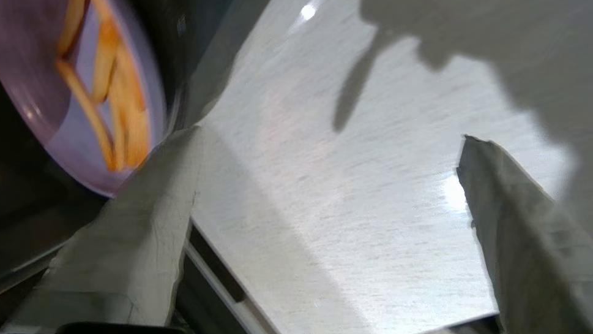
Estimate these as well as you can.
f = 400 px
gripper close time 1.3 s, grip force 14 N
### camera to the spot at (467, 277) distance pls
~0.265 metres

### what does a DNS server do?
Translates domain names into IP addresses

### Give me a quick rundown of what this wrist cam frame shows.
Two greyish gripper fingers reach in over a glossy pale surface with shadows on it, and a dish of orange strips sits off to the upper left.

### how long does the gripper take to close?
The gripper takes 1.3 s to close.

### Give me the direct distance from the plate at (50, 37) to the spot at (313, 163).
~0.211 metres

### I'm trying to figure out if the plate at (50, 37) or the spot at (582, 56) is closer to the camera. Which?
The spot at (582, 56)

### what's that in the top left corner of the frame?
It's a pinkish-purple dish holding some orange, fry-like strips.

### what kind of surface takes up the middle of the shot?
A shiny, light grey surface

